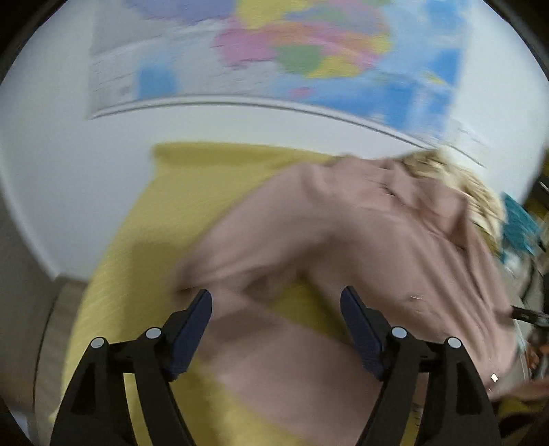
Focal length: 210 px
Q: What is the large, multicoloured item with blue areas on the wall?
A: It is a map.
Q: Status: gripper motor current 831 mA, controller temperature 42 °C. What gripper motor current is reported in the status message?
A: 831 mA
Q: Let me check the distance from the yellow cover @ column 164, row 213 to pixel column 144, row 106. I need it in mm. Return JSON.
A: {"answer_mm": 306}
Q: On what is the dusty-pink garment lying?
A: The dusty-pink garment is lying on a yellow surface.
Q: what is distance of the yellow cover @ column 164, row 213 to the camera
I need it in mm. Return JSON.
A: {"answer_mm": 315}
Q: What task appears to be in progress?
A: Handling or folding a garment
